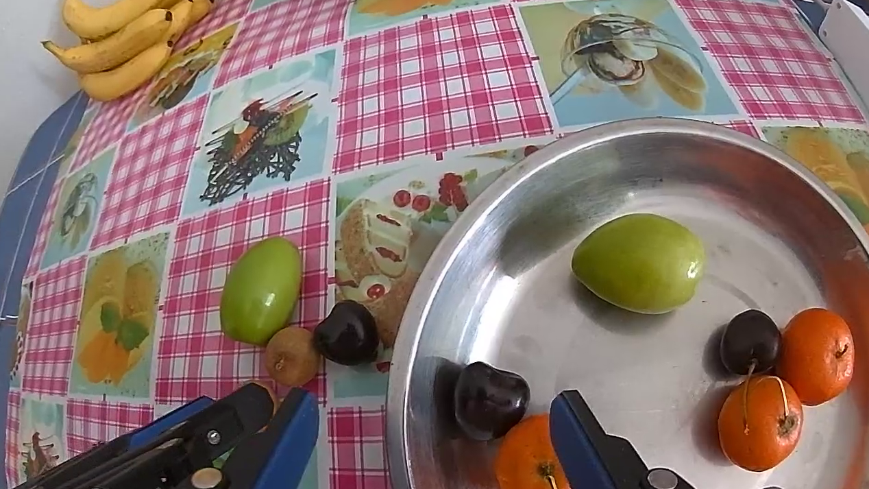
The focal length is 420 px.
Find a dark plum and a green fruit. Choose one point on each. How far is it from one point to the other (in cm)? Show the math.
Dark plum: at (488, 398), depth ≈ 14.8 cm
Green fruit: at (641, 261), depth ≈ 14.2 cm
Difference across the image ≈ 7.5 cm
Depth difference = 14.8 - 14.2 = 0.6 cm
Total distance = sqrt(difference across the image^2 + depth difference^2) = sqrt(7.5^2 + 0.6^2) = 7.5 cm
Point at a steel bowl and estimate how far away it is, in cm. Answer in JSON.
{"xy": [499, 298], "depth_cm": 17.6}
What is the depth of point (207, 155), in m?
0.270
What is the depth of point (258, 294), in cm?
18.0
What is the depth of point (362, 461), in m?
0.173
